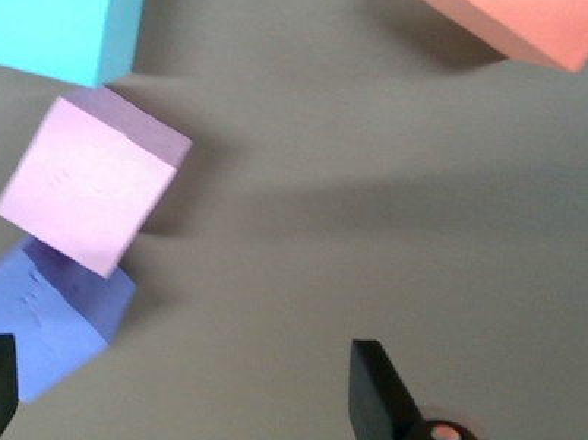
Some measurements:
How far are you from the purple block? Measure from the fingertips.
~13.3 cm

